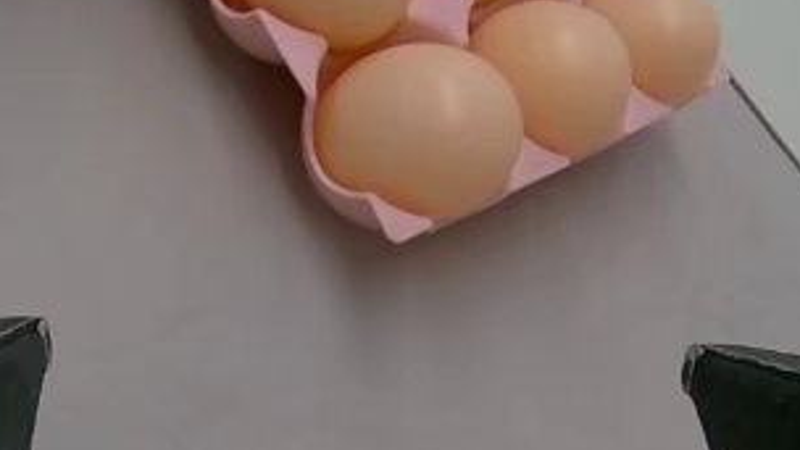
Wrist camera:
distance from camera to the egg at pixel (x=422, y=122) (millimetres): 214
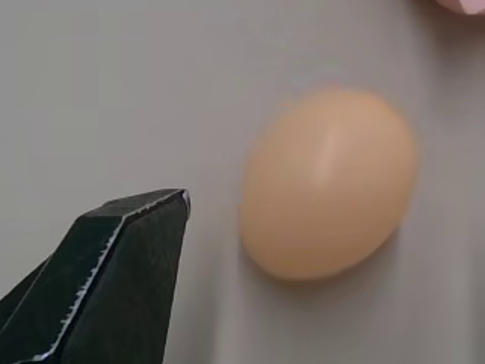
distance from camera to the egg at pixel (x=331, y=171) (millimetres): 124
